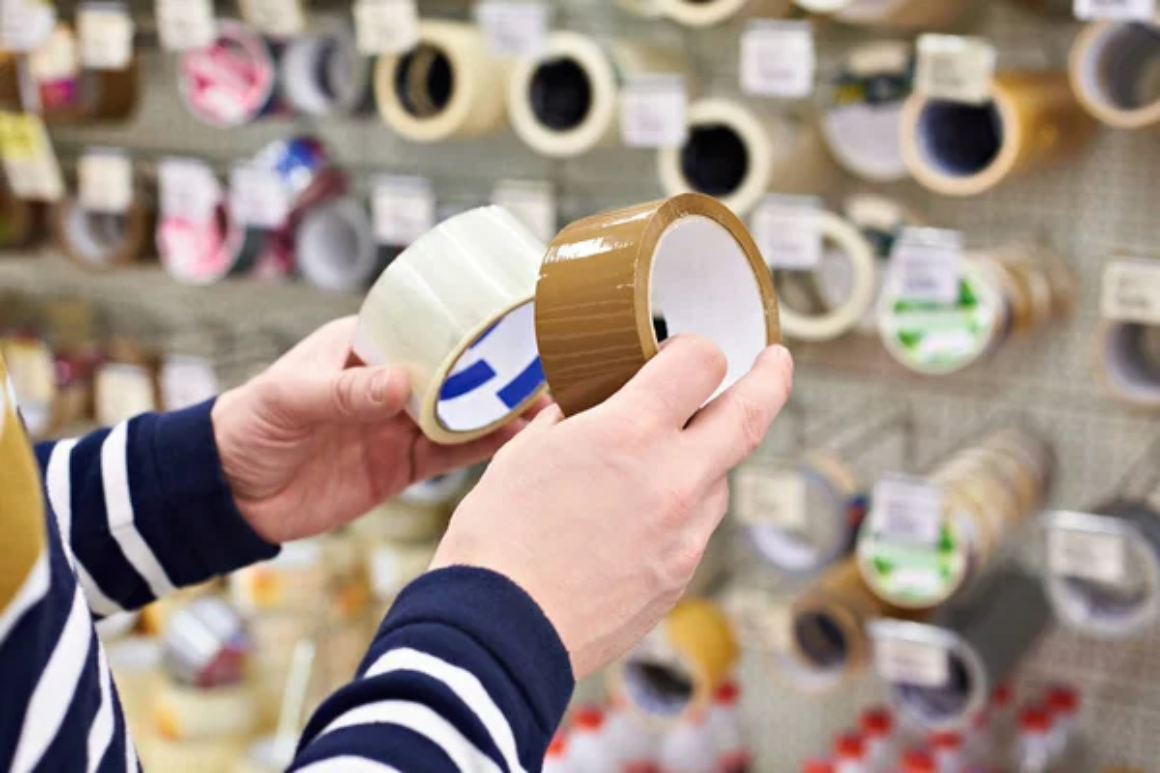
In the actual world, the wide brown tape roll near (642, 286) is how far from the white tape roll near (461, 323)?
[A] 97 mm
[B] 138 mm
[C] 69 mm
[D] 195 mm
[B] 138 mm

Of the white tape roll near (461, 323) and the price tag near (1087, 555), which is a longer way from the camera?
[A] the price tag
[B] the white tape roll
[A] the price tag

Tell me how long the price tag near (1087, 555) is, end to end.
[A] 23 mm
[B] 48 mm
[B] 48 mm

